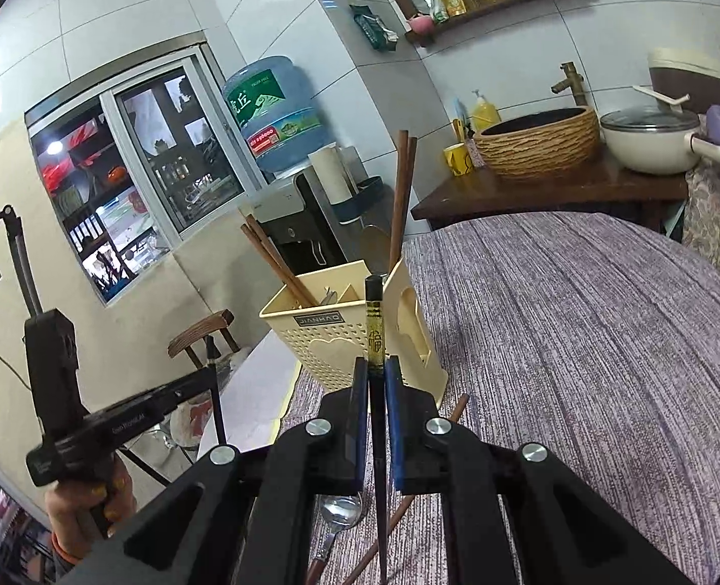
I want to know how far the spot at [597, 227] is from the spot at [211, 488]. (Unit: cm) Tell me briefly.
The real-world distance between the spot at [597, 227] and the spot at [211, 488] is approximately 56.5 centimeters.
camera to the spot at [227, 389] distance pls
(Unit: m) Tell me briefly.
The distance between the lens and the spot at [227, 389] is 0.507 meters.
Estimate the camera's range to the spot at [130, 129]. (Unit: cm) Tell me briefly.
The depth of the spot at [130, 129] is 77.0 centimeters.
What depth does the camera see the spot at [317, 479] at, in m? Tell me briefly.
Seen from the camera, the spot at [317, 479] lies at a depth of 0.064 meters.
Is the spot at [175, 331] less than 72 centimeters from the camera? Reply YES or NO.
NO
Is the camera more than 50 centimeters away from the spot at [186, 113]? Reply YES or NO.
YES
